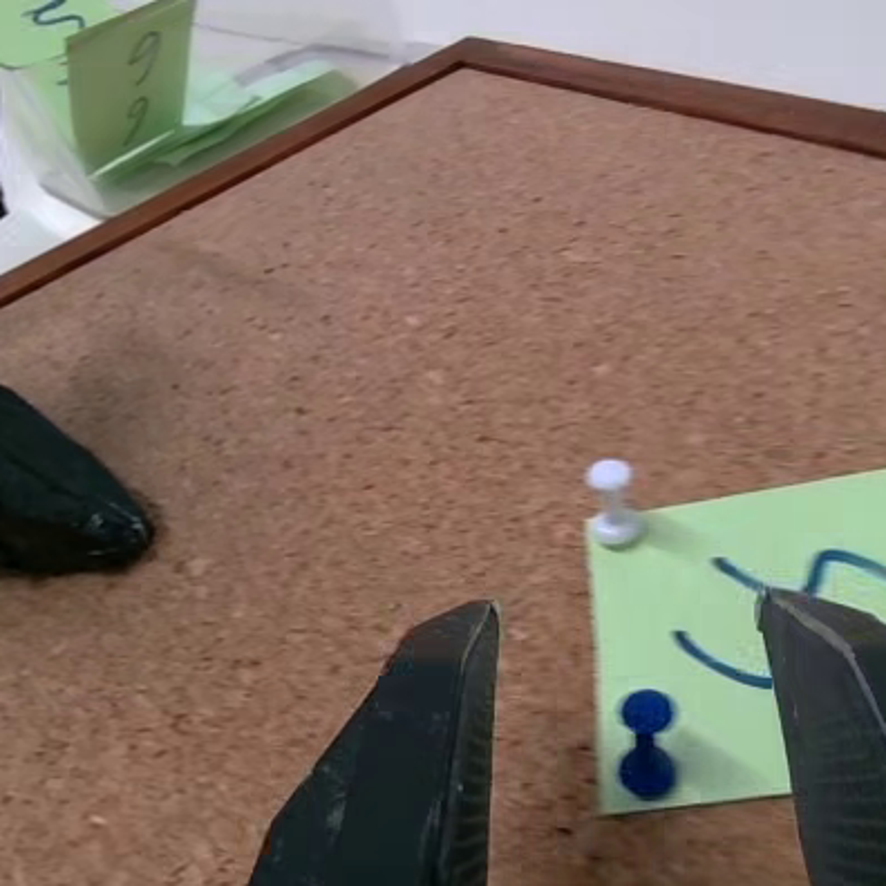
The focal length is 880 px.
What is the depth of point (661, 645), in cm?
12.7
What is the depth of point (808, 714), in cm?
8.5
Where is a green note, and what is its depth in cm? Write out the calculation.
Location: (133, 57)
Edges: (68, 86), (186, 79)
Size in pixels = sqrt((186 - 68)**2 + (86 - 79)**2) = 118 px
Actual size ~ 4.2 cm
Distance from the camera = focal length * actual size / size in pixels = 880 * 4.2 / 118 = 31.3 cm
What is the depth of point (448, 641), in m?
0.083
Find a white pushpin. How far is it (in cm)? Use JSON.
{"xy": [618, 526], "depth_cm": 13.9}
